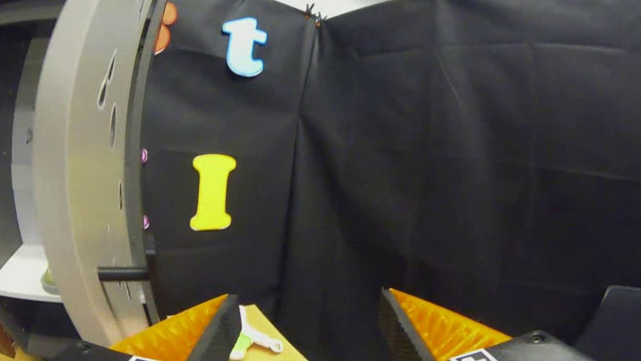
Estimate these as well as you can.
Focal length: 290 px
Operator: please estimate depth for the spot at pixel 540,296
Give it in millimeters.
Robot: 574 mm
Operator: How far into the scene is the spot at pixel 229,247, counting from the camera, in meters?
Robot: 1.082 m
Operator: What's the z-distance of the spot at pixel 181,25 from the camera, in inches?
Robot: 32.6 in
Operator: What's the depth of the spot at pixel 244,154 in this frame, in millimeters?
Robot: 1078 mm
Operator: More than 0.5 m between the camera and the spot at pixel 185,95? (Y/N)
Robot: Y
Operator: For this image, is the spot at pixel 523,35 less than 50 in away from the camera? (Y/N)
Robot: Y
